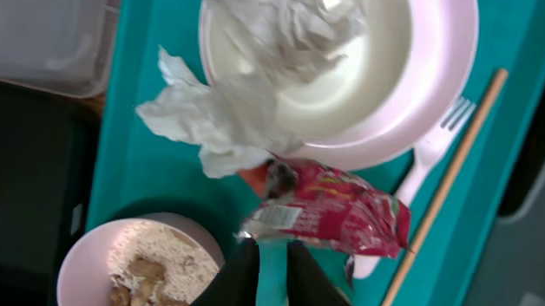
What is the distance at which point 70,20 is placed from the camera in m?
0.207

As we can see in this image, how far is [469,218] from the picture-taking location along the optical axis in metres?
0.222

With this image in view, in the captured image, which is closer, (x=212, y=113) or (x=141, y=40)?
(x=212, y=113)

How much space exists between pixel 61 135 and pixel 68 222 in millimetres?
67

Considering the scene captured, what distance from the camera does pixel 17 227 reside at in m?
0.231

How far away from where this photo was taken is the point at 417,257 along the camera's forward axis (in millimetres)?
233

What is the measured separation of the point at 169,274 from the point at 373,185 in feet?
0.570

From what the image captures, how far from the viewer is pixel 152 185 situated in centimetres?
22.9

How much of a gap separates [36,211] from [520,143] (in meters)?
0.378

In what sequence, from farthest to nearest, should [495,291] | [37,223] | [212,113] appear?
[37,223] > [495,291] > [212,113]

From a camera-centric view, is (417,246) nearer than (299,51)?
No

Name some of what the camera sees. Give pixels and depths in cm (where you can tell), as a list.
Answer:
- crumpled white napkin (246,108): 14.4 cm
- round pale plate (411,91): 20.6 cm
- red snack wrapper (343,208)
- wooden chopstick (454,169): 21.6 cm
- white fork (430,160): 21.3 cm

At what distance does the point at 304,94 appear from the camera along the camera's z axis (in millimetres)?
212

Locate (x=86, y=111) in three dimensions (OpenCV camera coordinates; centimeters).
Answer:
(-14.5, -3.2, 21.7)

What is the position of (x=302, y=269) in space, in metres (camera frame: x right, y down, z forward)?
(0.007, 0.029, 0.071)

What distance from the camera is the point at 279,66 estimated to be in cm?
17.8

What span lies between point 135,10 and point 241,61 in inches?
3.69

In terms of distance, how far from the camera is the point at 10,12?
0.211 m
